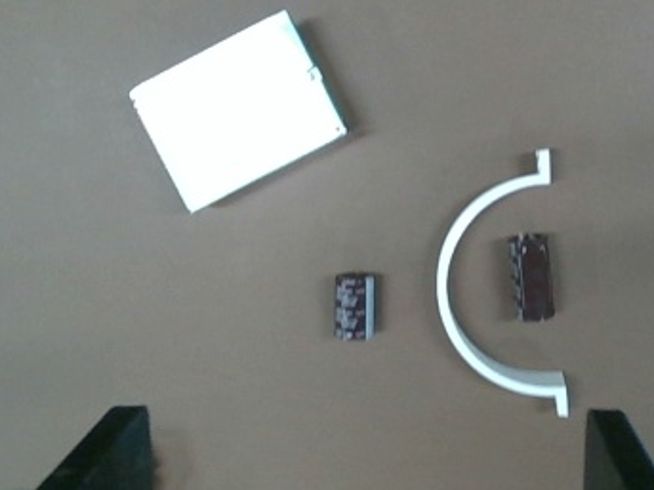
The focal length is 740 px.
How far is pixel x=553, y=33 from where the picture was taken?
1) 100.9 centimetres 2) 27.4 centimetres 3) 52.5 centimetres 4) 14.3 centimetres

3

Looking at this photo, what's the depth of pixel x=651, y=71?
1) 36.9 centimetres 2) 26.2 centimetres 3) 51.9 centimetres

3

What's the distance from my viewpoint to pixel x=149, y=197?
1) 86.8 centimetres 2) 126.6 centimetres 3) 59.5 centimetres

3

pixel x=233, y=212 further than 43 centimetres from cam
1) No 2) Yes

2

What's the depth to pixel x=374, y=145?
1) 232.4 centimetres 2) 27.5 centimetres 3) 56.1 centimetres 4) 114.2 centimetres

3

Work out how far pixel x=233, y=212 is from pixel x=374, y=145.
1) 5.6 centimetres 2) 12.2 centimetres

2

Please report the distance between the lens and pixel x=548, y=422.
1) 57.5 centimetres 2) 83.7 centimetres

1

